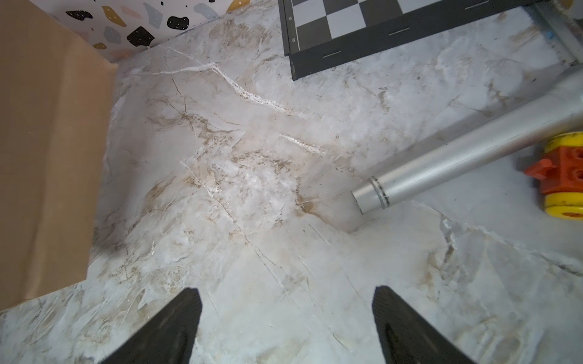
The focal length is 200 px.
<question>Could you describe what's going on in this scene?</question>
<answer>A silver tube lies on a pale, marble-look surface, with a red and yellow object partly visible at the right edge. Part of a checkered board is at the top, near a white item with colourful spots, and a plain brown object stands at the left. Two dark gripper fingers reach in from the bottom.</answer>
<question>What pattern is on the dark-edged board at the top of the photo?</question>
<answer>Dark and light checks</answer>
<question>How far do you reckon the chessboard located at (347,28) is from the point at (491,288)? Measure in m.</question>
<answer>0.280m</answer>
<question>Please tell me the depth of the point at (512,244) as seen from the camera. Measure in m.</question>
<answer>0.170m</answer>
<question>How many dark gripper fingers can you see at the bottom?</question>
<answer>Two</answer>
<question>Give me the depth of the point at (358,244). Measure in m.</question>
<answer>0.204m</answer>
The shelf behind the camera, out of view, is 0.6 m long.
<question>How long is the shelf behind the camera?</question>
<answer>The shelf is 0.6 m long.</answer>
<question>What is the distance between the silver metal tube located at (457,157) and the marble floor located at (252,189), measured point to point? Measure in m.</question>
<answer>0.211m</answer>
